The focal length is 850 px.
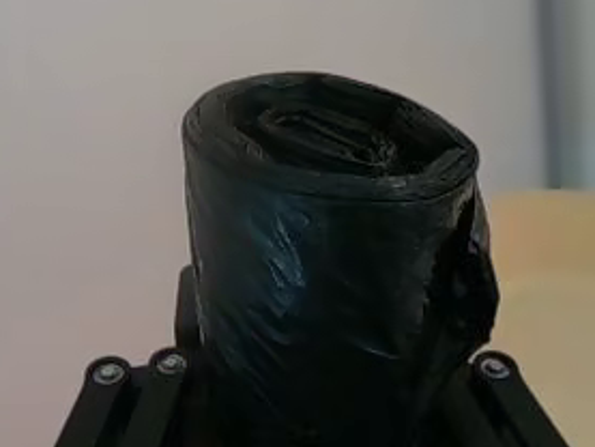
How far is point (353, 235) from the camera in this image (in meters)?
0.127

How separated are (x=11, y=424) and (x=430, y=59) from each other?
16.78 inches

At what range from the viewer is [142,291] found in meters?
0.454

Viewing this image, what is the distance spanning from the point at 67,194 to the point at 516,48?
523 mm

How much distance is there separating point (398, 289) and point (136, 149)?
0.325m

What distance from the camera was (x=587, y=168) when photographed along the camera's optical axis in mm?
928

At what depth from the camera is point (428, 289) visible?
0.136 m

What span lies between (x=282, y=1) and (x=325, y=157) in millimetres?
386

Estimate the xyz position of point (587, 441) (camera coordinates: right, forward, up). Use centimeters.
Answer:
(18.8, 55.1, -14.1)

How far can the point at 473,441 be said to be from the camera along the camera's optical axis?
5.74 inches

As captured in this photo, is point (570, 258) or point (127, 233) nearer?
point (127, 233)

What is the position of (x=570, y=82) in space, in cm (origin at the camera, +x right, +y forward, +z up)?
(29.1, 90.5, 15.0)

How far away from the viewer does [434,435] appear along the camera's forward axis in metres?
0.151

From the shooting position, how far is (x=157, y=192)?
454 millimetres

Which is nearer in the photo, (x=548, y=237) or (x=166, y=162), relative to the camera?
(x=166, y=162)

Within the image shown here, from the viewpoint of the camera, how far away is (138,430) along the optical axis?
0.147 meters

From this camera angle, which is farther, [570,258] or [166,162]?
[570,258]

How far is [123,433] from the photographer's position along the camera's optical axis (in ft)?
0.495

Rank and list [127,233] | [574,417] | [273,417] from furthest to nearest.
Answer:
[574,417] → [127,233] → [273,417]

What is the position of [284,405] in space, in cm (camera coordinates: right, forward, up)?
(-0.2, 14.5, -3.1)

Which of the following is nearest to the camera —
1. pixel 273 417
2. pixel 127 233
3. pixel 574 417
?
pixel 273 417

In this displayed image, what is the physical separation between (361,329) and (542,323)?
1.852 feet

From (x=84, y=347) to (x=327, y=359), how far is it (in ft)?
1.027
